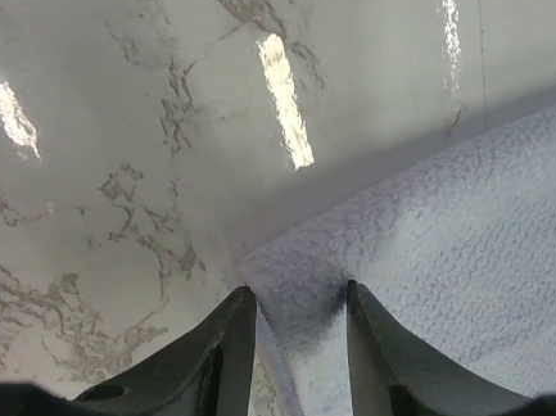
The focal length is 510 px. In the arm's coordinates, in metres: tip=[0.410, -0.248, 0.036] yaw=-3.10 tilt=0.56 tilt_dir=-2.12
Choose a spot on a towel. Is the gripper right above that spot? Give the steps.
Towel: at (541, 249)
Spot straight below the gripper: (288, 278)
Error right in the image ≈ 0.106 m
Error up in the image ≈ -0.010 m (as if seen from straight overhead; perspective puts the point's pixel above the landing spot)
Image right, in the arm's axes = (cos(yaw), sin(yaw)) = (cos(-3.10), sin(-3.10)) = (-0.999, -0.042)
Image up, in the arm's axes = (-sin(yaw), cos(yaw)) = (0.042, -0.999)
Move = error right × image right + error up × image up = 0.106 × (-0.999, -0.042) + (-0.010) × (0.042, -0.999) = (-0.106, 0.006) m
Goal = tip + move = (0.410, -0.248) + (-0.106, 0.006) = (0.304, -0.242) m
Length of the move = √((-0.106)² + 0.006²) = 0.106 m
Lined up (within 0.02 m)? 0.106 ≥ 0.02, so no
